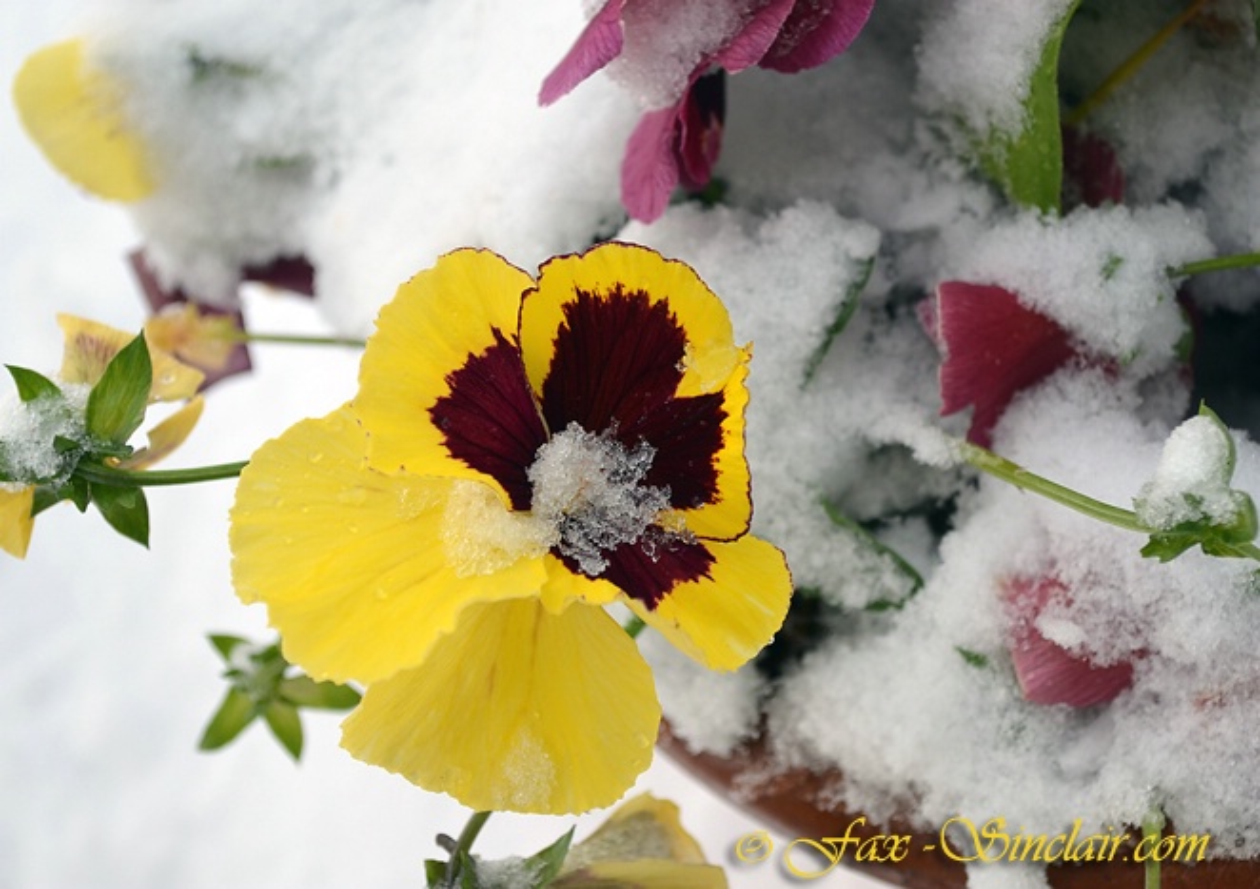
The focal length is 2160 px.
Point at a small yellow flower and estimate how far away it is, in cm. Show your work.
Position in the image: (516, 522)
Opposite edges: (391, 770), (653, 256)
Size in the image = sqrt((653 - 391)^2 + (770 - 256)^2) = 577 px
True size: about 6.2 cm
Depth = focal length * true size / size in the image = 2160 * 6.2 / 577 = 23.2 cm
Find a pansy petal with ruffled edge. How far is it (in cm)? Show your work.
Position in the image: (518, 711)
Opposite edges: (347, 726), (655, 699)
Size in the image = sqrt((655 - 347)^2 + (726 - 699)^2) = 309 px
True size: about 3.3 cm
Depth = focal length * true size / size in the image = 2160 * 3.3 / 309 = 23.1 cm
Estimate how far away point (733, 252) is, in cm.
29.7
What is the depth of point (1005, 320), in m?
0.279
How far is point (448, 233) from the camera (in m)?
0.320
